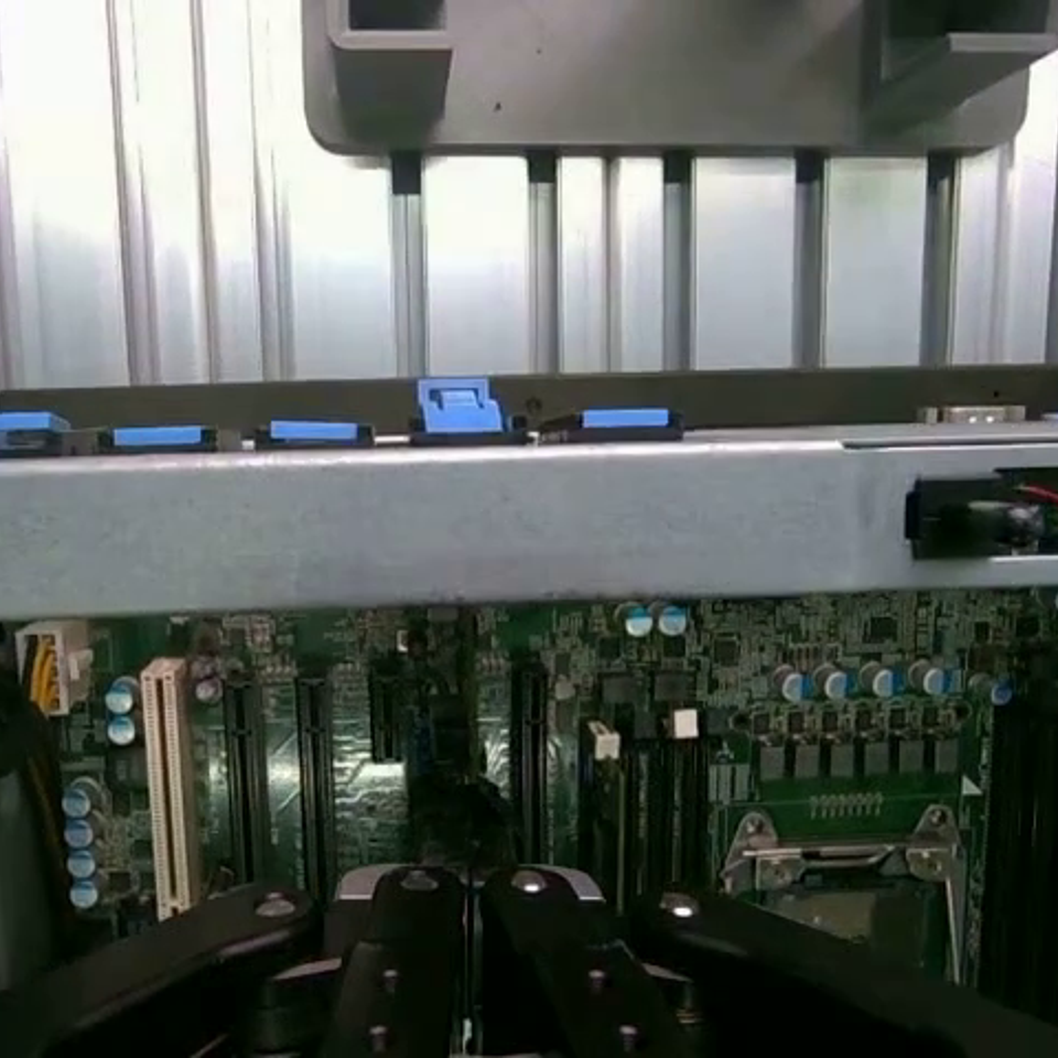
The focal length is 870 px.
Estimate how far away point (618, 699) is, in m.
0.246
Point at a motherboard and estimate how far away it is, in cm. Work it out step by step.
Location: (781, 754)
Edge pixels: (65, 786), (990, 786)
Span in pixels = 990 − 65 = 925 px
True span ≈ 27.2 cm
Depth = focal length × true span ÷ span in pixels = 870 × 27.2 ÷ 925 = 25.6 cm
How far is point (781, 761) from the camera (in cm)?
24.6
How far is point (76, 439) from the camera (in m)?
0.114
